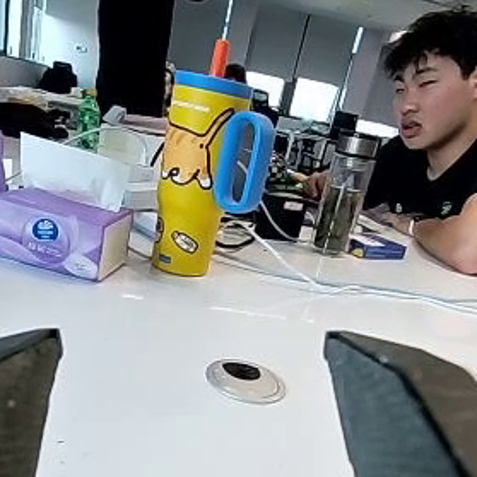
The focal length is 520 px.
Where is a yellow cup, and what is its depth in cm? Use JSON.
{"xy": [207, 113], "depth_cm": 51.0}
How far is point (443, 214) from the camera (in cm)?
107.2
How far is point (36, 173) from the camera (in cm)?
52.5
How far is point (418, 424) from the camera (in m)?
0.066
